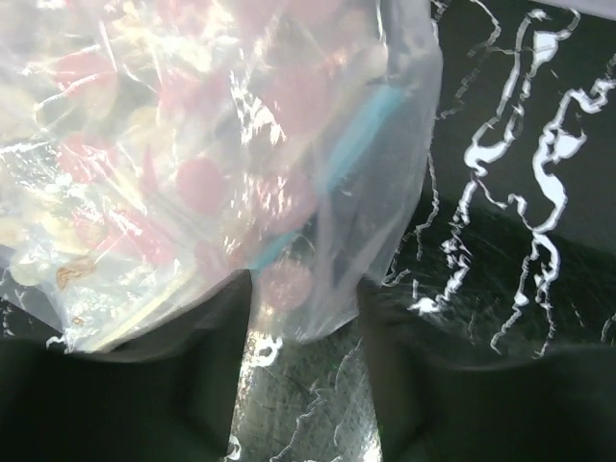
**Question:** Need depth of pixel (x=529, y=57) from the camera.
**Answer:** I'd say 22.9 centimeters.

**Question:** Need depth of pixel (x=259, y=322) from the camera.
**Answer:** I'd say 25.0 centimeters.

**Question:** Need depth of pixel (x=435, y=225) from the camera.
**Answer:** I'd say 23.5 centimeters.

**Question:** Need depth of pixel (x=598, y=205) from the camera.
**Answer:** I'd say 22.3 centimeters.

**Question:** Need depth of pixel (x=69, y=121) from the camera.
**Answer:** I'd say 25.7 centimeters.

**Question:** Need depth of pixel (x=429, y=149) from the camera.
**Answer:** I'd say 23.6 centimeters.

